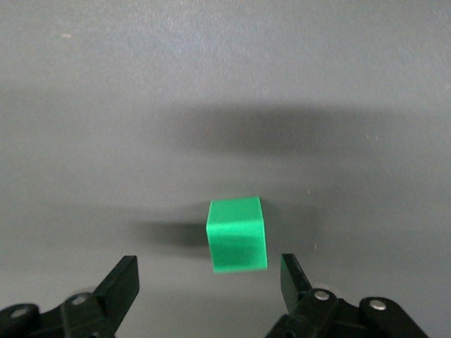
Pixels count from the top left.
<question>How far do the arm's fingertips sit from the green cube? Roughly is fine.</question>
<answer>0.03m.</answer>
